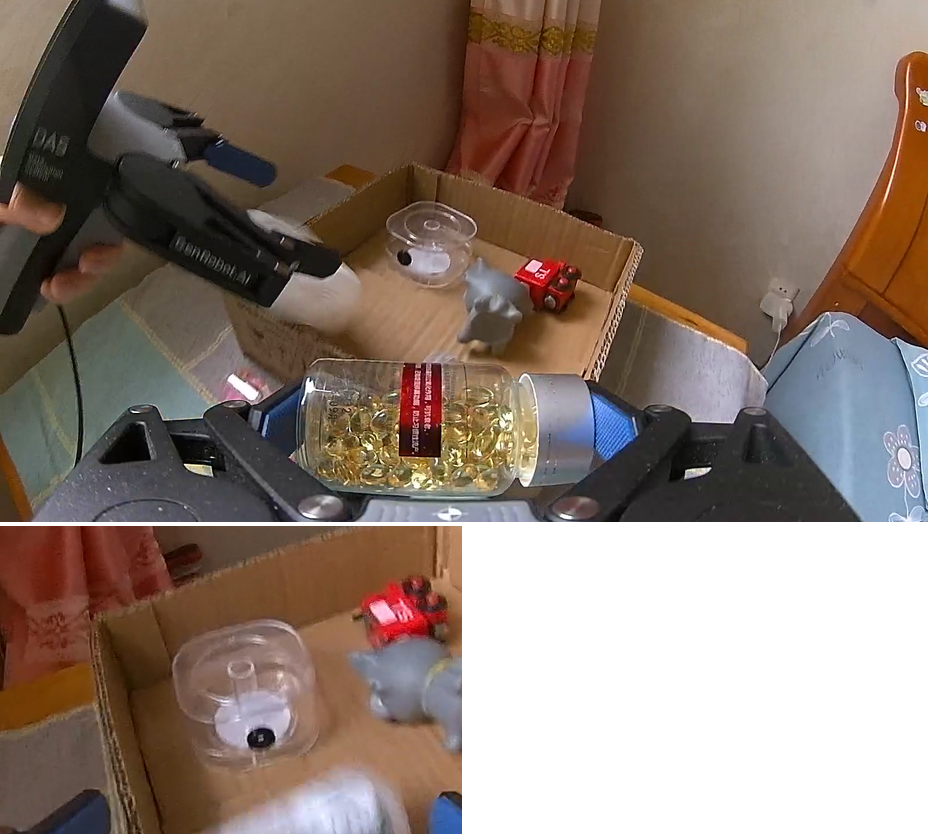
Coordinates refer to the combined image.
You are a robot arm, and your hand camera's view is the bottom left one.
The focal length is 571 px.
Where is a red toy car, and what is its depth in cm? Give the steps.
Pixel: (404, 610)
Opposite edges: (357, 615), (447, 606)
Size in pixels = √((447 - 357)² + (615 - 606)²) = 90 px
Physical size ≈ 5.6 cm
Depth = focal length · physical size / size in pixels = 571 · 5.6 / 90 = 35.5 cm
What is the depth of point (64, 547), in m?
0.663
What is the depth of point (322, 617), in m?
0.387
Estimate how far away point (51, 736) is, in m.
0.350
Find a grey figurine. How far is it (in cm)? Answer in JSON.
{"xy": [423, 686], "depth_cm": 27.7}
